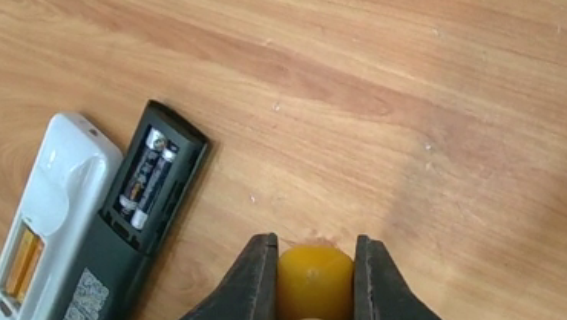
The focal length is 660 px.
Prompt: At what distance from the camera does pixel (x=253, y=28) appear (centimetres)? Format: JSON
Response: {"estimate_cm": 27.9}

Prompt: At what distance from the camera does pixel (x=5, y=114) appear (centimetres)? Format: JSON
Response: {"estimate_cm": 38.2}

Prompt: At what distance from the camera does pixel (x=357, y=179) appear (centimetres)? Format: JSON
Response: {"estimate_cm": 25.3}

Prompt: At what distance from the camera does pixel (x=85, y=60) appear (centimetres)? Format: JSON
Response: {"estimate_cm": 34.1}

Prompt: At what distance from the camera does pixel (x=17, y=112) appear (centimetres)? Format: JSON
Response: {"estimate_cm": 37.4}

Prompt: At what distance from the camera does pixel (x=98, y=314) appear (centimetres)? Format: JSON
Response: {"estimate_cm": 31.8}

